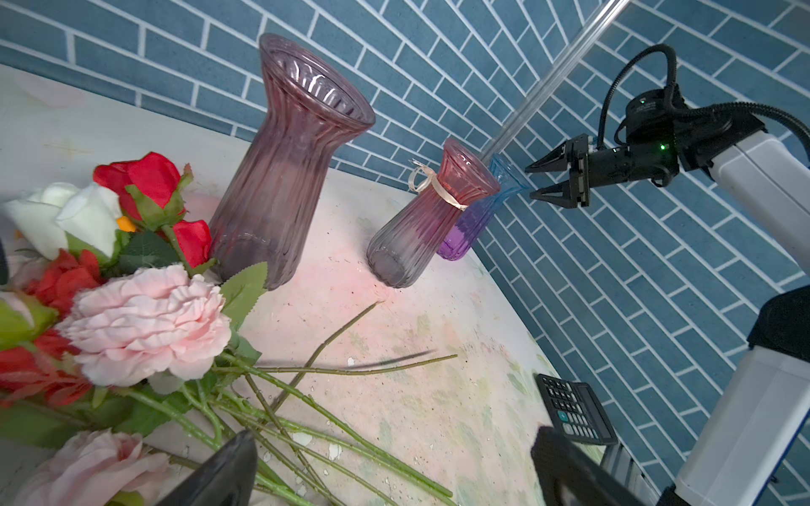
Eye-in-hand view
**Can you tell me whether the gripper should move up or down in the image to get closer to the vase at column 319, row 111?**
Up.

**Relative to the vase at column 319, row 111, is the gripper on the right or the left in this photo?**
Right.

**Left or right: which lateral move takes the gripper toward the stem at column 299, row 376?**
Left.

